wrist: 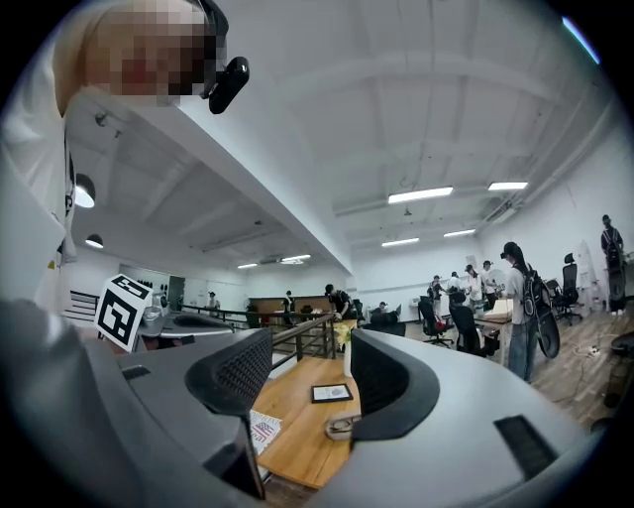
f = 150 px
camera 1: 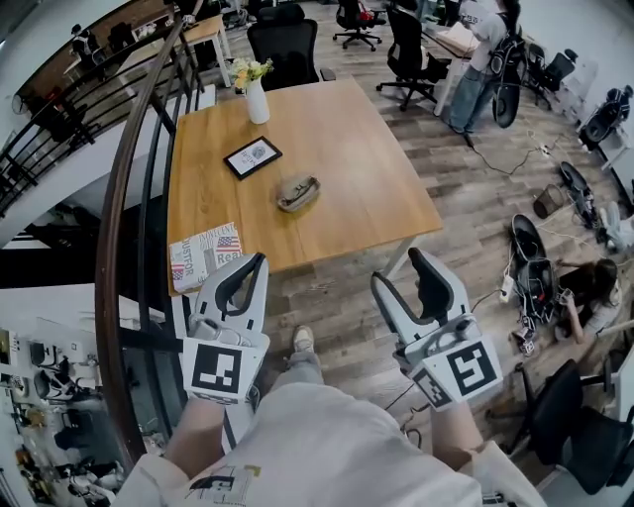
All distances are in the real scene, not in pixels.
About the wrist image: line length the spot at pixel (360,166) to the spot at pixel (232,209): 313 cm.
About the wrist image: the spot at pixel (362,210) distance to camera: 368 cm.
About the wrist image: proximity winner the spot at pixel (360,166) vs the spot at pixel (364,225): The spot at pixel (360,166).
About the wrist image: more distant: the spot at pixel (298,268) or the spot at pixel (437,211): The spot at pixel (298,268).
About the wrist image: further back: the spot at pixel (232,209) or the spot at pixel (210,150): The spot at pixel (232,209).
